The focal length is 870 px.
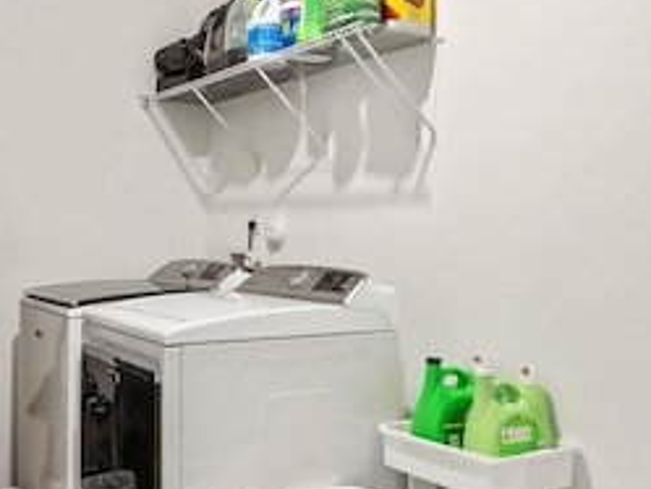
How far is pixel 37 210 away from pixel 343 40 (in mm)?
1466

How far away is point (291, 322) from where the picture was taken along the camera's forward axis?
213 cm

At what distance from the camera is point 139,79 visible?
11.3 feet

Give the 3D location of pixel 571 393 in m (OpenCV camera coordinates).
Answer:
(0.56, 0.34, 2.01)

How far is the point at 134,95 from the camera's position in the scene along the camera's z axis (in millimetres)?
3419

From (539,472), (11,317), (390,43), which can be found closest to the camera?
(539,472)

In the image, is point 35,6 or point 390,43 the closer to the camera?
point 390,43

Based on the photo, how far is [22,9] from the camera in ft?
10.4

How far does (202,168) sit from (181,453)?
1803mm

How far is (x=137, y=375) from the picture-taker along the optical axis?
2.09 meters

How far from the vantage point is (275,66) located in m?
2.73

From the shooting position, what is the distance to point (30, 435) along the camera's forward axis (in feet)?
9.57

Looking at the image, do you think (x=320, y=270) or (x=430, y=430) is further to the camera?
(x=320, y=270)

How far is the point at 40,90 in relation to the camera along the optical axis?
10.5 ft

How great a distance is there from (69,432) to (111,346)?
1.34ft

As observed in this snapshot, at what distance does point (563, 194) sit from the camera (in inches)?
80.3

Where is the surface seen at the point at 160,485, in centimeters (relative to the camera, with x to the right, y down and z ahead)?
(-38, 55, 196)

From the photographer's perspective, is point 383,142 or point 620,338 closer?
point 620,338

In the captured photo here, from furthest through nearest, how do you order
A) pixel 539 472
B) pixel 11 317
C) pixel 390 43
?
pixel 11 317
pixel 390 43
pixel 539 472

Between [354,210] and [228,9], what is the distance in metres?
0.87

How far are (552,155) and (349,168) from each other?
82 centimetres

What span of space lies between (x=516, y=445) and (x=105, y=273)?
6.36 ft

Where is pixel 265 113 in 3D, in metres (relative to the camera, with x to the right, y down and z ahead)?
(-0.23, -0.48, 3.20)
